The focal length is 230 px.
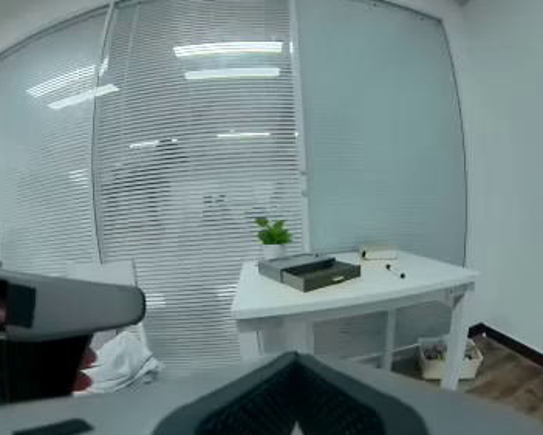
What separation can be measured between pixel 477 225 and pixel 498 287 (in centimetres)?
42.3

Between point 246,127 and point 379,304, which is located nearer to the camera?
point 379,304

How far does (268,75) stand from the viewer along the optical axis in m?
1.15

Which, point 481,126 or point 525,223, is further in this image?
point 481,126

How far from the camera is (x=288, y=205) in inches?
45.49

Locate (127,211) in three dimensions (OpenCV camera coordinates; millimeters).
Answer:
(-725, -42, 1114)

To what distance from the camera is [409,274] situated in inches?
26.50

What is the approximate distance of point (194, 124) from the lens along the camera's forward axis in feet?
3.72

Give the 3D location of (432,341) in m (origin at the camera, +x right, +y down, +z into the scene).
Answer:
(0.966, 0.747, 1.086)

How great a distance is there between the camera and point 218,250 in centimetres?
113.7

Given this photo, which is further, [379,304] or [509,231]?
[509,231]

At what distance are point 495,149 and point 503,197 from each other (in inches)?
11.92

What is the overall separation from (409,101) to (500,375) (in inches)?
67.68

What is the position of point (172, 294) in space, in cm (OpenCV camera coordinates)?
(-51.2, 38.2, 112.5)

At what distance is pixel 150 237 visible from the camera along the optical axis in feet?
3.67

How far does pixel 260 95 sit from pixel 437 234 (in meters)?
1.29

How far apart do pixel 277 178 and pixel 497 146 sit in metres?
1.34

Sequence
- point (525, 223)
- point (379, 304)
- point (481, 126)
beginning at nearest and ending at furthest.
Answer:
1. point (379, 304)
2. point (525, 223)
3. point (481, 126)

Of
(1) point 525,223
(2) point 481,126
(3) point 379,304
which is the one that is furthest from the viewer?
(2) point 481,126

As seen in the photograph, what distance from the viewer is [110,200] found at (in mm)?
1109

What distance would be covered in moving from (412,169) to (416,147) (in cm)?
14.1

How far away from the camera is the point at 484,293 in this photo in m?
1.07

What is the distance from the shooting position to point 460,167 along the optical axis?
1.21m
